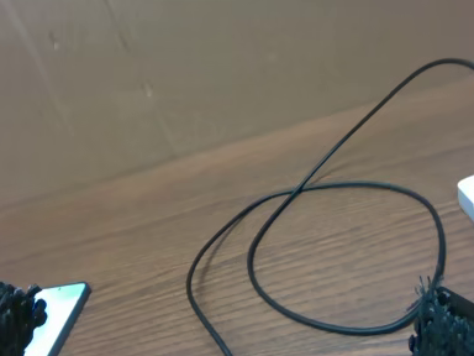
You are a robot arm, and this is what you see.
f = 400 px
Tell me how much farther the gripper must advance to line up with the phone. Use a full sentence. The axial distance from the jaws to the phone is 0.253 meters.
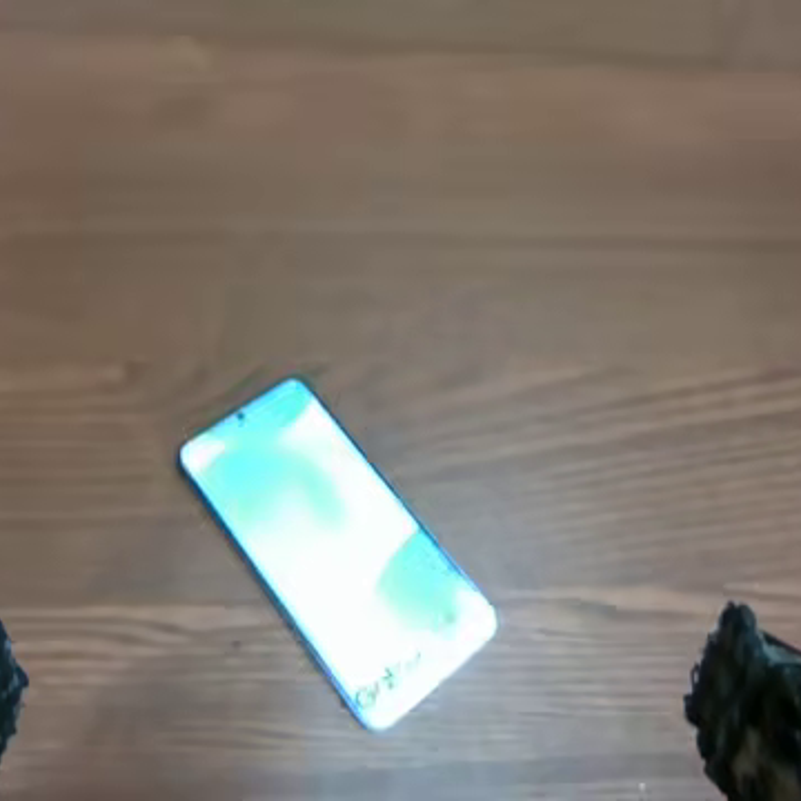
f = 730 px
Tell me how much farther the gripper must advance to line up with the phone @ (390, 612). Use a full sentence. The axial distance from the jaws to the phone is 0.179 meters.
